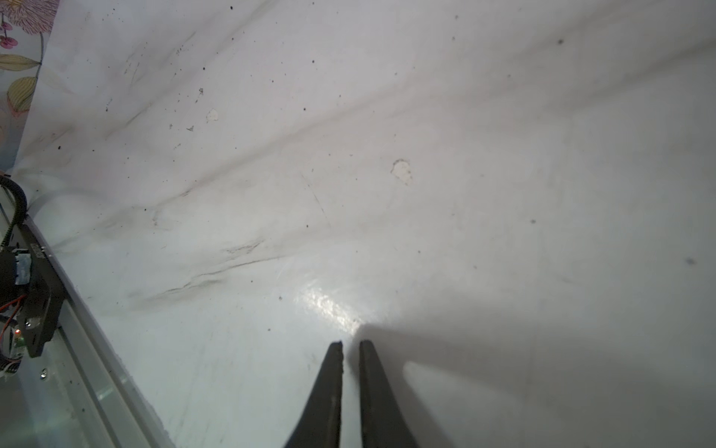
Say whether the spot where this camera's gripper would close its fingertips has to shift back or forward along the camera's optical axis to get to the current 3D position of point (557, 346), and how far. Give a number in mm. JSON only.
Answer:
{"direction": "back", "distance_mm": 22}

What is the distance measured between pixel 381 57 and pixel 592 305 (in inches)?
4.36

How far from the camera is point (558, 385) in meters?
0.071

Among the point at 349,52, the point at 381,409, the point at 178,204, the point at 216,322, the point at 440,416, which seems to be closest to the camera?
the point at 381,409

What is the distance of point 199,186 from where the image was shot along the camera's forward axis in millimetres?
162

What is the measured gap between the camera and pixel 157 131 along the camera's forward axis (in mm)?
200

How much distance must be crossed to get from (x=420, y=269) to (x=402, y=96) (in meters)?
0.065

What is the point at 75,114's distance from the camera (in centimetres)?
30.6

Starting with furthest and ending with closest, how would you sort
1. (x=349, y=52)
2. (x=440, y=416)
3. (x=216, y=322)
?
1. (x=216, y=322)
2. (x=349, y=52)
3. (x=440, y=416)

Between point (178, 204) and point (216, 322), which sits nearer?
point (216, 322)

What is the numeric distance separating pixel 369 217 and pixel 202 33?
7.51 inches

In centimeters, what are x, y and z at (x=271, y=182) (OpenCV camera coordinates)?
(-4.1, -1.4, 13.2)

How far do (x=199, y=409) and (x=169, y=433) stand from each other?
0.033m

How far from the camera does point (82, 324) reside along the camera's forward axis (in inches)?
8.94

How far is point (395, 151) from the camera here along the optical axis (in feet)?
0.334

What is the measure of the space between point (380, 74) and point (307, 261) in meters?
0.084

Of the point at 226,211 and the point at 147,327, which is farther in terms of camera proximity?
the point at 147,327

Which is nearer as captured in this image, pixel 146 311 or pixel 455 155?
pixel 455 155

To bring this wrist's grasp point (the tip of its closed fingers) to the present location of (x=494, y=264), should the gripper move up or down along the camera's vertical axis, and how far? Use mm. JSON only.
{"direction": "up", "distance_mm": 34}

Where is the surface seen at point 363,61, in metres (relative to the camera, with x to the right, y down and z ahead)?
(0.007, -0.064, 0.115)

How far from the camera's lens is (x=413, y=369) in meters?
0.090

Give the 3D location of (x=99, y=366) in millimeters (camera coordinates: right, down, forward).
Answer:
(-200, 117, 200)

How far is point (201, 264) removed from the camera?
0.498ft

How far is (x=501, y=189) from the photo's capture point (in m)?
0.083

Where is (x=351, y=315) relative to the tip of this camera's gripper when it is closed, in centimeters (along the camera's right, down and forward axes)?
(0.2, -1.0, 0.9)

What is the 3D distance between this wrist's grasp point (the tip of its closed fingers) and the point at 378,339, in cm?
1.3

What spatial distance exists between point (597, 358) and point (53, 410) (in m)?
0.390
